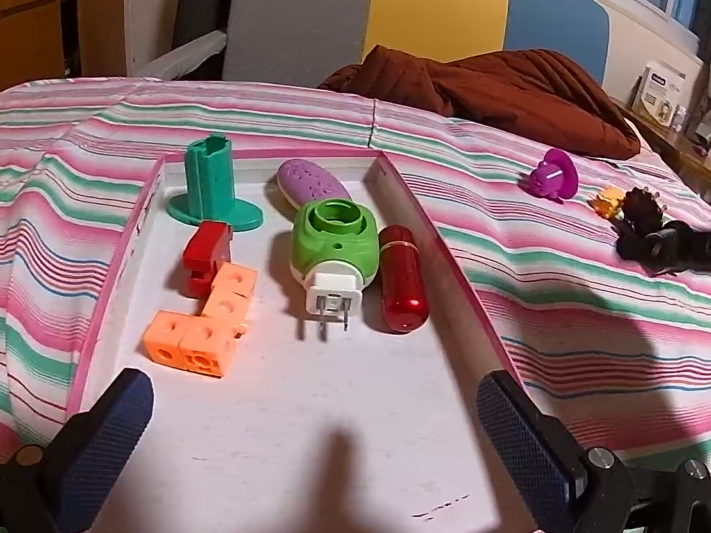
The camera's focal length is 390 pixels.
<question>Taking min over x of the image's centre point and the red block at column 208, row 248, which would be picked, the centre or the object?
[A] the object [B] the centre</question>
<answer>A</answer>
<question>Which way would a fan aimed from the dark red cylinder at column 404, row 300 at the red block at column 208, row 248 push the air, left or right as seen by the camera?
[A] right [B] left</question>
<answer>B</answer>
